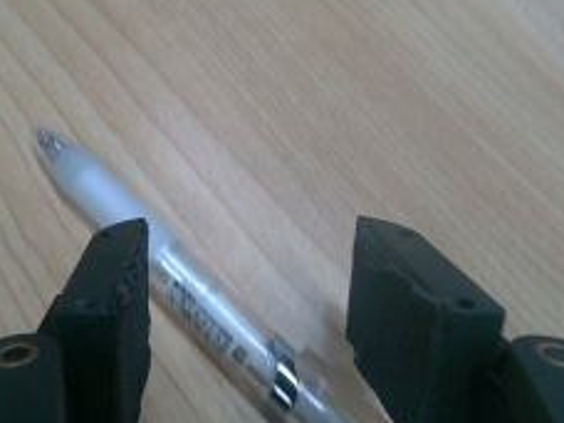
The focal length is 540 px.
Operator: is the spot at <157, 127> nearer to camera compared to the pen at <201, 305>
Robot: no
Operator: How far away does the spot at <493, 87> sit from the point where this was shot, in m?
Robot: 0.159 metres
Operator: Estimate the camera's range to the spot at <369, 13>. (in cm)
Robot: 17.1 centimetres
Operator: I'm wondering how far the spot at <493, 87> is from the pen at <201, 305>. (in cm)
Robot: 10.2 centimetres
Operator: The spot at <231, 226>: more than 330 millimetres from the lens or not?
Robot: no
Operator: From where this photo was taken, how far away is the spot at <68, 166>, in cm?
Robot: 13.6 centimetres
